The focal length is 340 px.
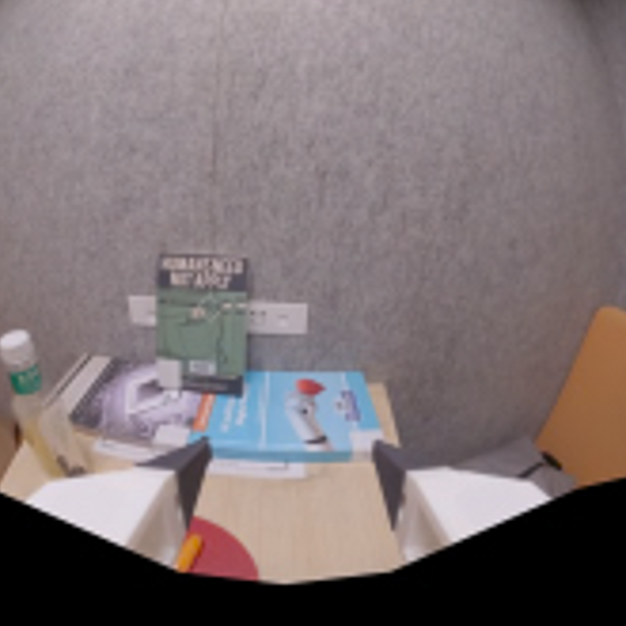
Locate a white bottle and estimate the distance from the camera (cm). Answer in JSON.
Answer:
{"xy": [20, 366], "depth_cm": 22.2}

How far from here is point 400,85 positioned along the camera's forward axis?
396 millimetres

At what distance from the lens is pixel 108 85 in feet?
1.15

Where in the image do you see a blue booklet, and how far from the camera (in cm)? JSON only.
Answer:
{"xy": [301, 415], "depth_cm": 45.7}

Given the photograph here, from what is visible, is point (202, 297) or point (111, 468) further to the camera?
point (202, 297)

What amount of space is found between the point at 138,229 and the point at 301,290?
0.27 meters

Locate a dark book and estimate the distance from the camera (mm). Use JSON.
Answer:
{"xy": [206, 320], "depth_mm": 468}

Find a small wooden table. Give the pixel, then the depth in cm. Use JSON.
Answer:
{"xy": [305, 514], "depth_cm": 32.7}

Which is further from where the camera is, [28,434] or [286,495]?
[286,495]

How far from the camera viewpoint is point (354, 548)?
28.4cm

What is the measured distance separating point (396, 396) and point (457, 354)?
13.8 centimetres

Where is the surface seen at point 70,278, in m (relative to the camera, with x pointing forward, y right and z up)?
(0.466, -0.423, 0.052)

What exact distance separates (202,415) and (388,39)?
626 mm

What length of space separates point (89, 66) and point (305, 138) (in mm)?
397

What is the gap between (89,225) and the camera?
1.431 feet

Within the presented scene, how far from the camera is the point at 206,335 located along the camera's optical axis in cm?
47.1

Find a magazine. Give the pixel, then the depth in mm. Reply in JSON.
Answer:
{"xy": [134, 396], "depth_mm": 446}

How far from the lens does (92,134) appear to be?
37.9 cm

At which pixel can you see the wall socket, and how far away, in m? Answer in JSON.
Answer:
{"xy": [282, 316], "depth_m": 0.519}

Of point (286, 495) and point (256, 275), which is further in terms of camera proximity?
point (256, 275)

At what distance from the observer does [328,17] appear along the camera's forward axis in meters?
0.34

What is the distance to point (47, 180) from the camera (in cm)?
39.4

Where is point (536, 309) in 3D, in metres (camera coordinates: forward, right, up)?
(0.566, 0.461, -0.002)
